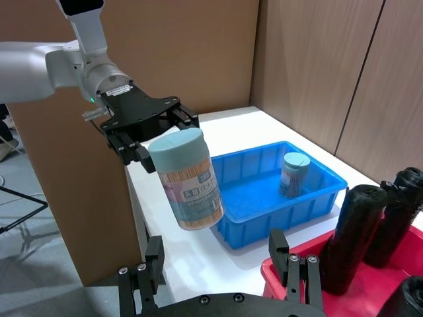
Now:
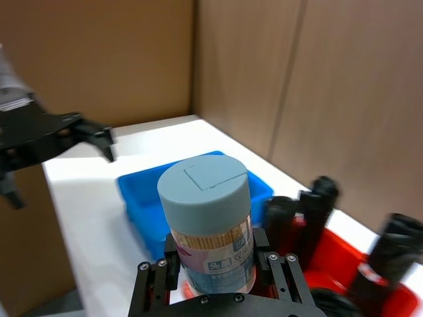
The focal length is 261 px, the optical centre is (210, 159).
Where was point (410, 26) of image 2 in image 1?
out of view
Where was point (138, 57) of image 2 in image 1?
[204, 49]
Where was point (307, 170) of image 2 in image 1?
[379, 164]
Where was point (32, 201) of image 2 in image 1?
[106, 182]
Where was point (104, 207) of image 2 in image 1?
hidden
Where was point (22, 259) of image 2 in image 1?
[95, 234]
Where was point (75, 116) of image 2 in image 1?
[173, 100]
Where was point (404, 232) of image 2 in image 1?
out of view
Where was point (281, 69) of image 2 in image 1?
[355, 57]
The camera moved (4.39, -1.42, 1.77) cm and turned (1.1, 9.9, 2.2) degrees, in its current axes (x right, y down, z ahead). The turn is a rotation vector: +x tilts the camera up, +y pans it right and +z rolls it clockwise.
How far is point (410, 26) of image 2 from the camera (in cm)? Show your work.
Match in image 1: out of view, so can't triangulate
Depth by eye ≈ 38.6 cm
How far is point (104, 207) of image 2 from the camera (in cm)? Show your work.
Match in image 1: hidden, so can't triangulate
Depth by eye ≈ 50.1 cm
